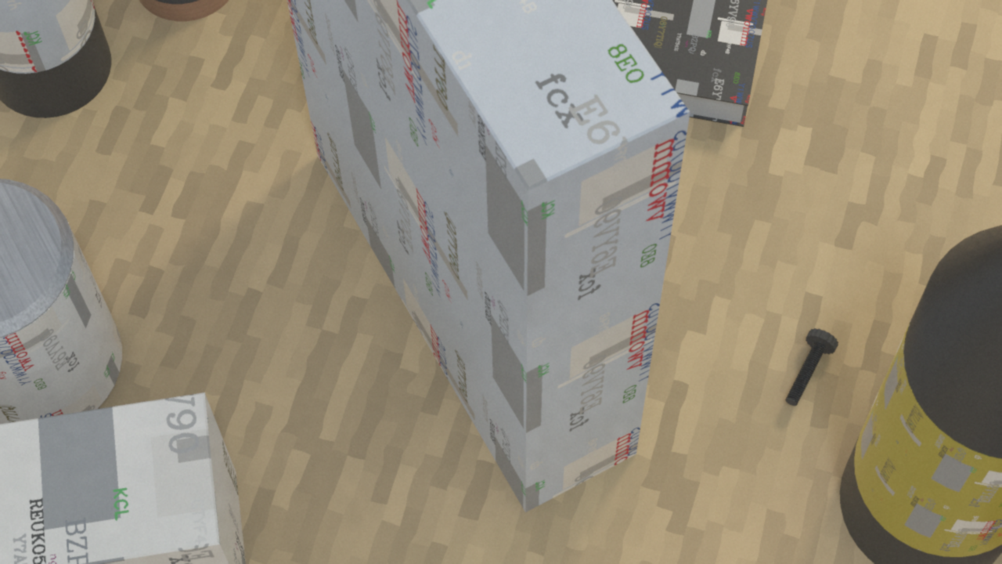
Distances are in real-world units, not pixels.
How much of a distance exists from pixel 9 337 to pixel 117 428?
0.056 metres

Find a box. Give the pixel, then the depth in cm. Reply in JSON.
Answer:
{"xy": [510, 205], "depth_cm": 57.2}

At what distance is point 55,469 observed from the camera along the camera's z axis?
71.5cm

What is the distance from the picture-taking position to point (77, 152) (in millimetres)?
885

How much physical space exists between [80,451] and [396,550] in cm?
15.0

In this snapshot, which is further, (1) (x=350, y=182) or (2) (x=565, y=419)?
(1) (x=350, y=182)

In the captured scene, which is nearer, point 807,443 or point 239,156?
point 807,443

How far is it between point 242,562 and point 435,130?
248 millimetres

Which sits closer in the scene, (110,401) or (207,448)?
(207,448)

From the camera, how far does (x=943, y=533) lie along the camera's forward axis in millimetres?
727

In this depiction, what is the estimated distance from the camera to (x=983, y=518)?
70.7 centimetres

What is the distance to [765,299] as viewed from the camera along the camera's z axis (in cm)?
84.6

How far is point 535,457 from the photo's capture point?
746 millimetres

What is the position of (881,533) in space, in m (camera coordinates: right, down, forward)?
(0.158, 0.104, 0.761)

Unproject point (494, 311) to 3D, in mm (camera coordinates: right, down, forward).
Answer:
(-2, 11, 667)

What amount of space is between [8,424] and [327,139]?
0.200 metres

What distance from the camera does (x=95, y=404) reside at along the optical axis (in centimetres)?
81.6

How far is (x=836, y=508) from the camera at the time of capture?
0.801 metres
